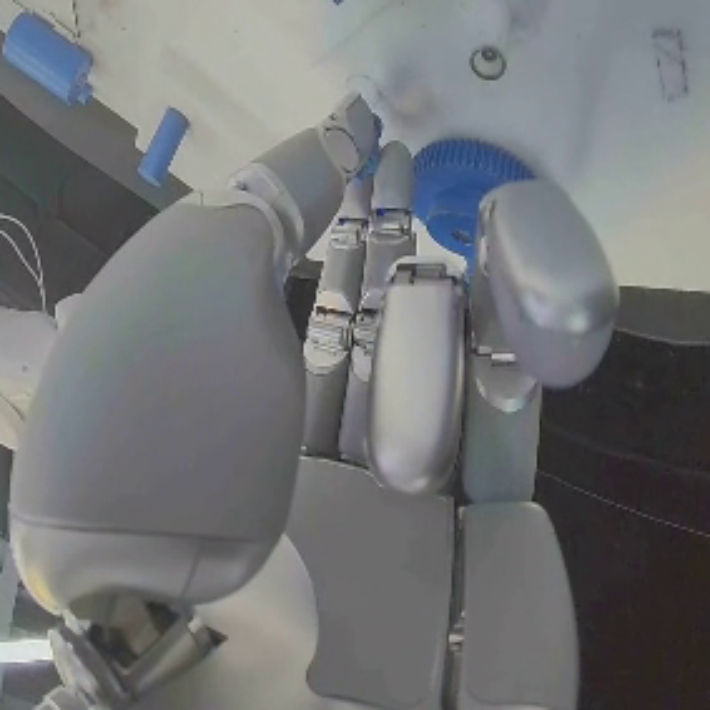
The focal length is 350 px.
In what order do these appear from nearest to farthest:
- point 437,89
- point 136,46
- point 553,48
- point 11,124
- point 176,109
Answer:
point 553,48, point 437,89, point 136,46, point 176,109, point 11,124

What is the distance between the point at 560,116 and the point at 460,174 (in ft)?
0.122

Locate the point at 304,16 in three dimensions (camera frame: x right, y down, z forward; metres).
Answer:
(-0.012, -0.083, 0.083)

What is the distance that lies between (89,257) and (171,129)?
3.697 ft

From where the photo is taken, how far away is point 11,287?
2.465ft

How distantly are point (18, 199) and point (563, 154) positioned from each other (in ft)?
4.748

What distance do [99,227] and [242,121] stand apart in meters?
1.168

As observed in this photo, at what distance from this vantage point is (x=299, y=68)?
106 mm

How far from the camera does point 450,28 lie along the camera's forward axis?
0.244 feet

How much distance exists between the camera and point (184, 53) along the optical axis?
117 mm

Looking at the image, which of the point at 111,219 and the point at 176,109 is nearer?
the point at 176,109

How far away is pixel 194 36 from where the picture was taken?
105mm

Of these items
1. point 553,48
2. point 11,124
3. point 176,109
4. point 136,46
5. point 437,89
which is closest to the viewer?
point 553,48

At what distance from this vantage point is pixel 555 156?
9.9cm

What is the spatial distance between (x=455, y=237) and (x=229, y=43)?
0.367ft

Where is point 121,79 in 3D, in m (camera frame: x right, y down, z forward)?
(-0.153, -0.144, 0.156)

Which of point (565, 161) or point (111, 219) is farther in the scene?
point (111, 219)

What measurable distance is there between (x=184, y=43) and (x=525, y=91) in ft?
0.460

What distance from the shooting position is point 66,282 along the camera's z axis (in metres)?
0.874

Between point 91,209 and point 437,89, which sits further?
point 91,209

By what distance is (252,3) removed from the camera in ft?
0.272

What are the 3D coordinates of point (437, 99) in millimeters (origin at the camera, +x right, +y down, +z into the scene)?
(30, -65, 98)

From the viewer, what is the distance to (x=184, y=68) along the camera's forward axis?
0.414ft
